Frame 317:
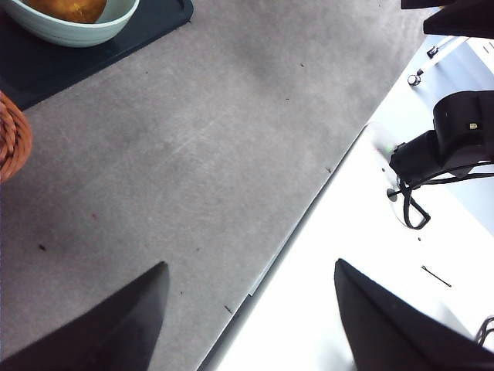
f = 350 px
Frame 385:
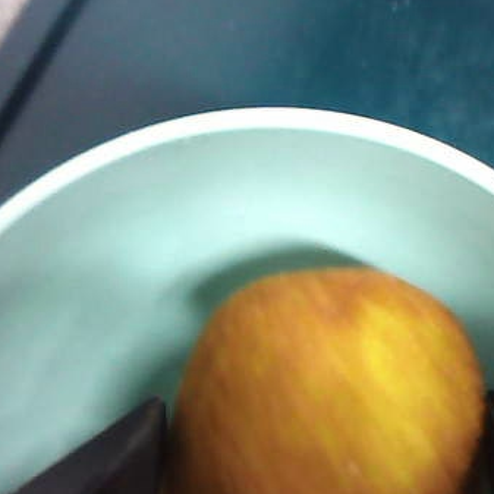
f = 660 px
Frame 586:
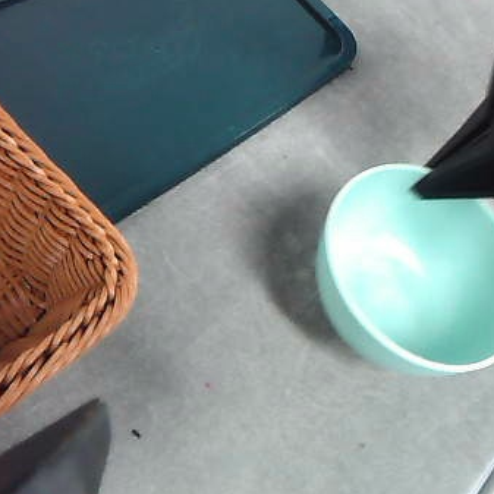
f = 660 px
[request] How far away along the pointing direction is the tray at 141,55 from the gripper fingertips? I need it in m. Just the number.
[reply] 0.343
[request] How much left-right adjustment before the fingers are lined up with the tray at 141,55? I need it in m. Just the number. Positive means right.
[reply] -0.120
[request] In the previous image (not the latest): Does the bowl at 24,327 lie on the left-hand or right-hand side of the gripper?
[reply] left
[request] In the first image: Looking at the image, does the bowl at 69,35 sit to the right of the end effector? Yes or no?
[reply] no
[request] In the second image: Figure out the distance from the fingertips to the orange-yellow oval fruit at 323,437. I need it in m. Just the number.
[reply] 0.023
